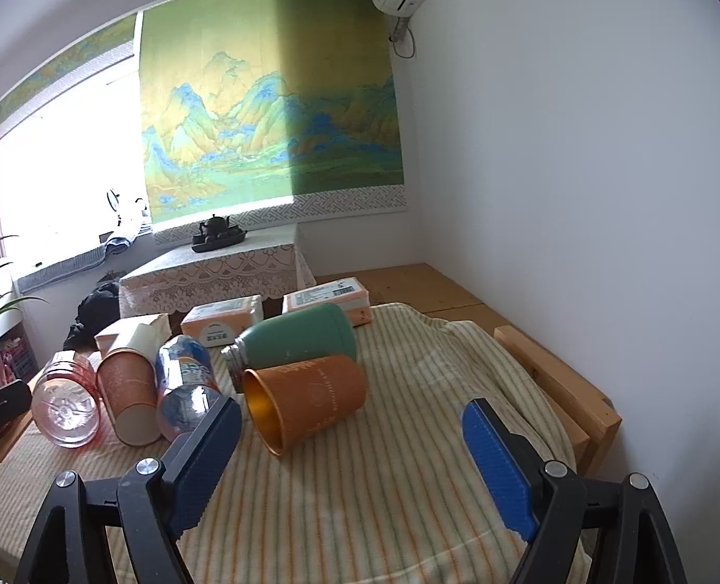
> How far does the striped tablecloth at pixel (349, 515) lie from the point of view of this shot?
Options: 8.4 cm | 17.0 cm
17.0 cm
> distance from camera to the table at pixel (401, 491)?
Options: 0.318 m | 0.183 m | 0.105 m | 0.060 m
0.183 m
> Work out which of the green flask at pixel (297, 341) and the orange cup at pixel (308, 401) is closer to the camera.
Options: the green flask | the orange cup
the orange cup
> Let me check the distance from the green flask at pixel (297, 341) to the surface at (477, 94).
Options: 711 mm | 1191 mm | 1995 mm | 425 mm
1191 mm
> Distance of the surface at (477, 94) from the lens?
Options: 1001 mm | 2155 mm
1001 mm
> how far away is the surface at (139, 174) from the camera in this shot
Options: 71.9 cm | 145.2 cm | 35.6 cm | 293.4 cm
145.2 cm
